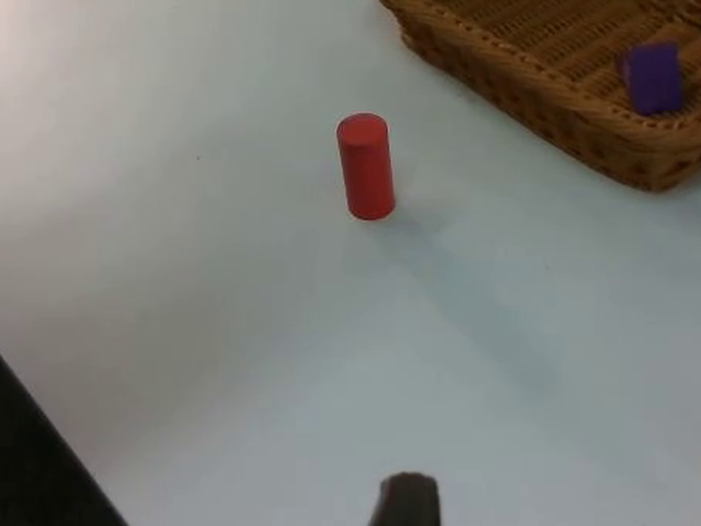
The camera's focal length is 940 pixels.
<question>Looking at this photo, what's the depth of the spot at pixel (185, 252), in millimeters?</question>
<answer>It's 564 mm away.</answer>
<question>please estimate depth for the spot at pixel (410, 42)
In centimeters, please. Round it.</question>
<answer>Roughly 67 cm from the viewpoint.</answer>
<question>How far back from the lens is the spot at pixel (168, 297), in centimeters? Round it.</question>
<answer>The camera is 54 cm from the spot at pixel (168, 297).</answer>
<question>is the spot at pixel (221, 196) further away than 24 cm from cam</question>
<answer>yes</answer>
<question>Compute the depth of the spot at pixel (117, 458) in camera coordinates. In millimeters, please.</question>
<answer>Around 468 mm.</answer>
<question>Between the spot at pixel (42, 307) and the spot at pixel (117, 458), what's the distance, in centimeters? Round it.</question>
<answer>I get 12 cm.</answer>
